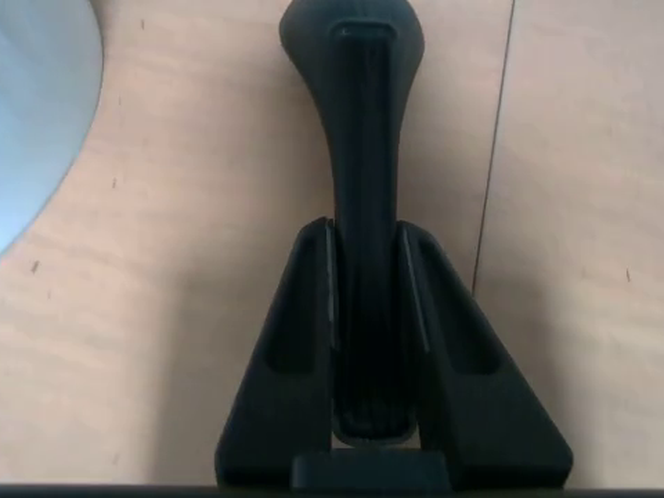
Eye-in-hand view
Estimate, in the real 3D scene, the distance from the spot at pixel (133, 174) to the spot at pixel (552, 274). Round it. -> 6in.
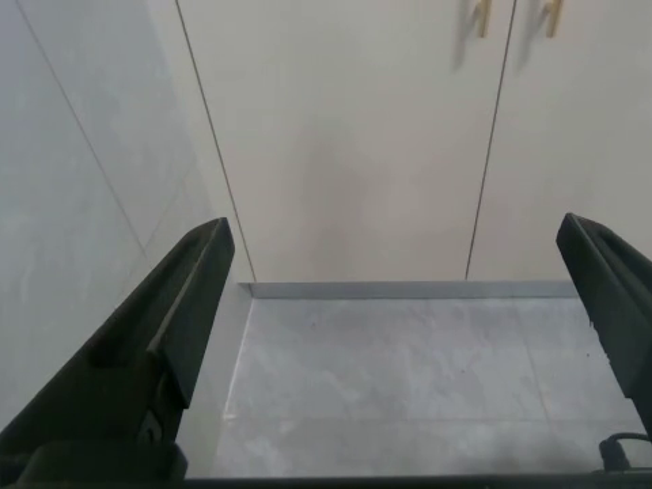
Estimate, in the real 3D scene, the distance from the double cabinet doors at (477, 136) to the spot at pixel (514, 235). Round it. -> 8in.
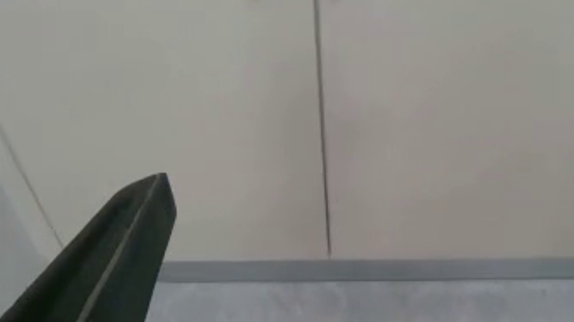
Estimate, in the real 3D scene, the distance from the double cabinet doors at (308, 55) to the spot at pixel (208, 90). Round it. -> 5in.
